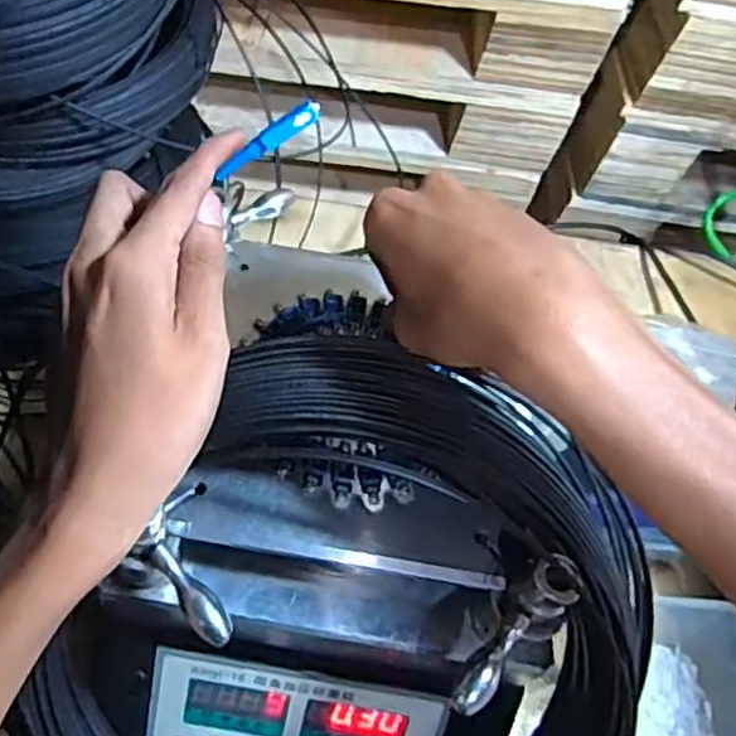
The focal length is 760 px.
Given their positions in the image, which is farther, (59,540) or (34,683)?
(34,683)

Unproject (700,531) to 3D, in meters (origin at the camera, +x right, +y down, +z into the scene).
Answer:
(0.100, 0.048, 0.263)

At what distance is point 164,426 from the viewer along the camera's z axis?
281mm

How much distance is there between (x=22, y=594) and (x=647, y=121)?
2.583 feet

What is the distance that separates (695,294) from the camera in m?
0.851

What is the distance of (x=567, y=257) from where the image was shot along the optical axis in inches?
11.30

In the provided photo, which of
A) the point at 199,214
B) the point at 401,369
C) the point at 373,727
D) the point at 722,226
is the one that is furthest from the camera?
the point at 722,226

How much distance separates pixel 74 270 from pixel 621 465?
20.8 cm

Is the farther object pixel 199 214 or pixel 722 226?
pixel 722 226

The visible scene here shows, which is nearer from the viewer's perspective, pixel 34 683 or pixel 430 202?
pixel 430 202

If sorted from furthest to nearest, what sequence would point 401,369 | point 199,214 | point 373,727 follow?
point 373,727, point 401,369, point 199,214

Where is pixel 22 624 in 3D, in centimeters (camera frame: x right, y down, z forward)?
(-12.3, 8.9, 26.8)

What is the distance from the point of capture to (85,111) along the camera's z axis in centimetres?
48.3

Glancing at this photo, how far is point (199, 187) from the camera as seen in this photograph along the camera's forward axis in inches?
11.90

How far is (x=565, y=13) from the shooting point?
75.2 centimetres

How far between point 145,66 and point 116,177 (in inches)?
9.72

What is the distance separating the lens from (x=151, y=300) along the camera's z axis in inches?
10.81

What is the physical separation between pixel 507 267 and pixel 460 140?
66.2cm

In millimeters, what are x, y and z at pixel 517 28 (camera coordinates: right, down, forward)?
(150, -351, 768)

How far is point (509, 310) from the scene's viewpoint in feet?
0.891

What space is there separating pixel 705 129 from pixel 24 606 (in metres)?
0.819

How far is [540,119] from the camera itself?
0.870 meters

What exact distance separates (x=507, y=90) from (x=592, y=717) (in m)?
0.641
